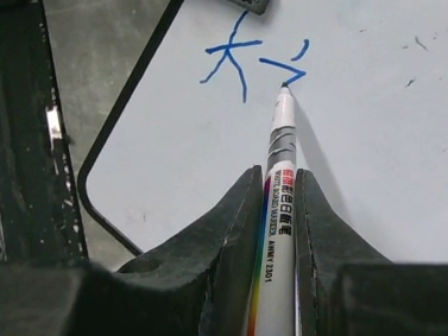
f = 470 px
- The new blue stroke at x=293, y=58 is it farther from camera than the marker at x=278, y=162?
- yep
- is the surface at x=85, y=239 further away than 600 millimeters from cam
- nope
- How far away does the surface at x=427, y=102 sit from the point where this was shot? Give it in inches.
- around 6.9 inches
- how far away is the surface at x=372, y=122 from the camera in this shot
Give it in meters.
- around 0.188 meters
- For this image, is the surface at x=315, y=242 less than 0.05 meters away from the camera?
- nope
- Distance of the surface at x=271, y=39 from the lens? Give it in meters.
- around 0.199 meters
